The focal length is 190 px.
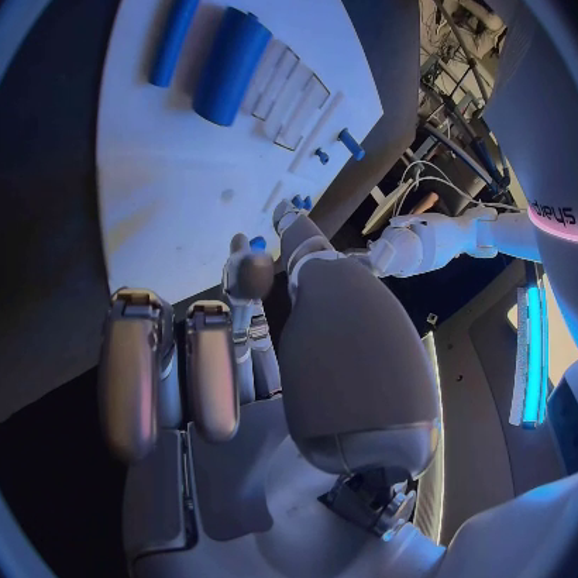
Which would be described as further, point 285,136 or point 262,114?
point 285,136

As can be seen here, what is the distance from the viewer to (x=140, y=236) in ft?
0.49

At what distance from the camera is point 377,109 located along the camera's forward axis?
25.1 cm

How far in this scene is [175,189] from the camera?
144 mm

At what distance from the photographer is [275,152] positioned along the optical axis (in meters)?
0.20

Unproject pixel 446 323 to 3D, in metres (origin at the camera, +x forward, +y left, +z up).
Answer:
(2.132, -2.192, -0.389)

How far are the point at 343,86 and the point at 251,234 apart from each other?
22.5 centimetres

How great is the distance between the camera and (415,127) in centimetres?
43.8

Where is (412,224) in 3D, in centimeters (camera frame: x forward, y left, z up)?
(34.0, -25.5, 10.5)

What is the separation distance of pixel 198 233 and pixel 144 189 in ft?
0.32

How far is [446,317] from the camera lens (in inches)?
85.28

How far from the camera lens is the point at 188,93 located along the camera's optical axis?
90mm

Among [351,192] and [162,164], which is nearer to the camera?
[162,164]

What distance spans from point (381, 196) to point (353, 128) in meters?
1.50

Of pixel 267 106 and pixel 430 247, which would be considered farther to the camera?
pixel 430 247

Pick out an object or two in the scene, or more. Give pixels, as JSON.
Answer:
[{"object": "thick blue cylinder", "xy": [231, 66]}]

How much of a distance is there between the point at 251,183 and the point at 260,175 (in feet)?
0.04

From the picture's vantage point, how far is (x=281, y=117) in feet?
0.47
